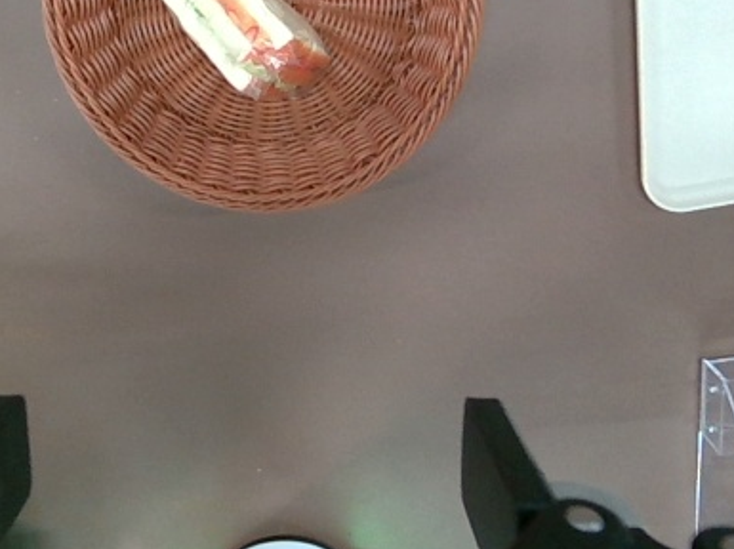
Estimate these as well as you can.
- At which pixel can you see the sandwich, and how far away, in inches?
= (233,6), 17.5 inches
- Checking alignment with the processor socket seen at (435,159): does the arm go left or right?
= Can't see any processor socket.
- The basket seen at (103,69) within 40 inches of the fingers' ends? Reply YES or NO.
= YES.
